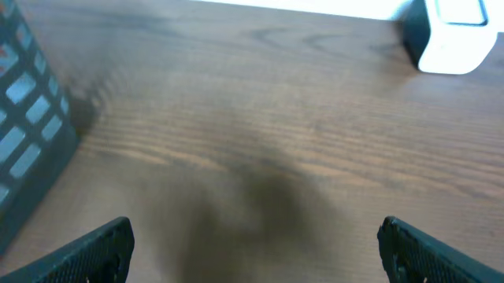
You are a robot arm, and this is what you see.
### Which side would I find the grey slatted basket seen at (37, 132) on relative to my fingers, left or right?
left

### how far is the grey slatted basket in front of gripper along the direction its pointing
In centimetres, please. No need to be exact.
12

